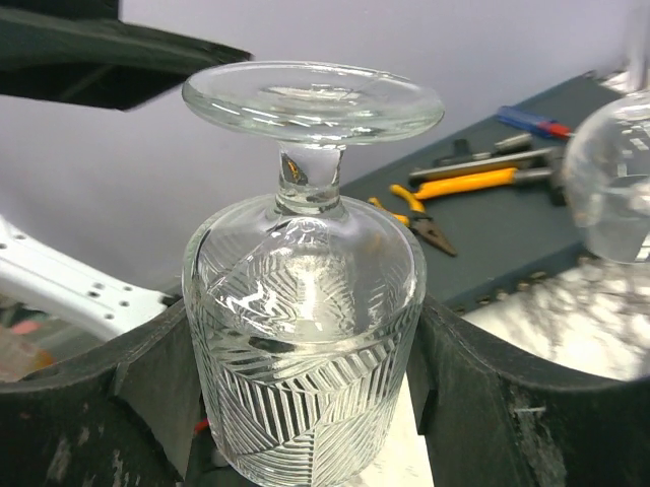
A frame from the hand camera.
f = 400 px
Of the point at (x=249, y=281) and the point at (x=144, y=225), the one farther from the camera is the point at (x=144, y=225).
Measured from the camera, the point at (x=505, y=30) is 61 cm away.
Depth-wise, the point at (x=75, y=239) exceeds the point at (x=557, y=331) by 26 cm.
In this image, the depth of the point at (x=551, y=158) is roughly 47 cm.
